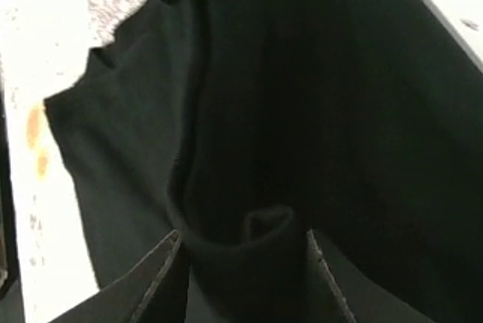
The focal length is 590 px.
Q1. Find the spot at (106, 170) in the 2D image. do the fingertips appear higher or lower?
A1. lower

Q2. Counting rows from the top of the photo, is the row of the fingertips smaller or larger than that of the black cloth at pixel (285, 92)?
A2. larger

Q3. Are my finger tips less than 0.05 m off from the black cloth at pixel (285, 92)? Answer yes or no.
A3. no

